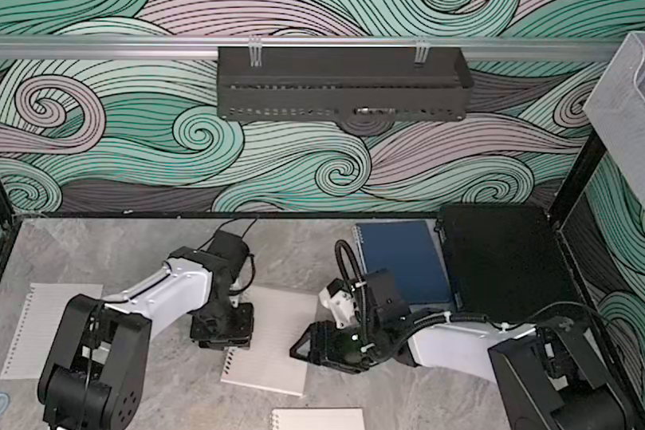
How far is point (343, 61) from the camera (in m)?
0.966
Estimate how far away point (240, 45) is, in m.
0.946
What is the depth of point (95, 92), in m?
1.060
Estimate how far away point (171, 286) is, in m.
0.694
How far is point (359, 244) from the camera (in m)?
1.181
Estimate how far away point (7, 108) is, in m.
1.079
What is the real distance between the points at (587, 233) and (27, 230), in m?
1.152
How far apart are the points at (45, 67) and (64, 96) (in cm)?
6.0
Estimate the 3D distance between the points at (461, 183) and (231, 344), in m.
0.633
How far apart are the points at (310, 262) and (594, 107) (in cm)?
56.8
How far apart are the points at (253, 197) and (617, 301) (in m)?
0.729
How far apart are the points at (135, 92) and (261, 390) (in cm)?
58.2
